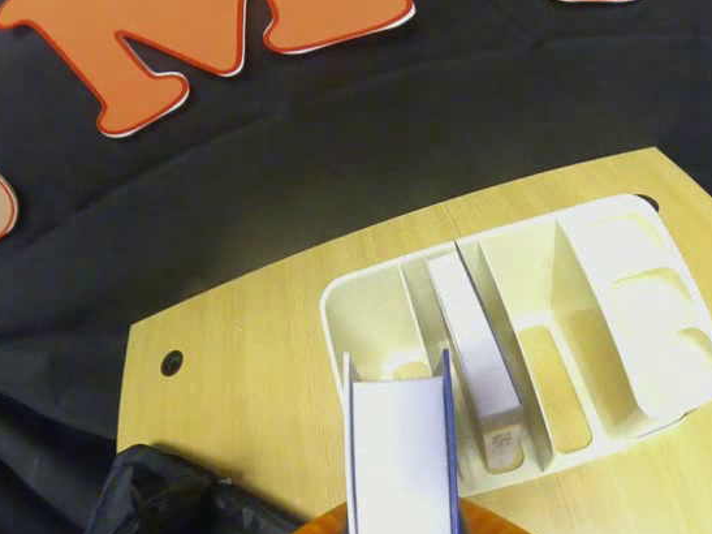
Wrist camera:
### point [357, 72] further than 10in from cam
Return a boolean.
True

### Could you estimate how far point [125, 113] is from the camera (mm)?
Point [125, 113] sits about 383mm away.

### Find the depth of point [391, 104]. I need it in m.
Estimated at 0.46m.

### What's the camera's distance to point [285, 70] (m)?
Depth: 0.39m.

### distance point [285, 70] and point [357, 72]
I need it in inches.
Just about 3in.

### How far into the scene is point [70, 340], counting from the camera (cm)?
Point [70, 340] sits about 66cm away.

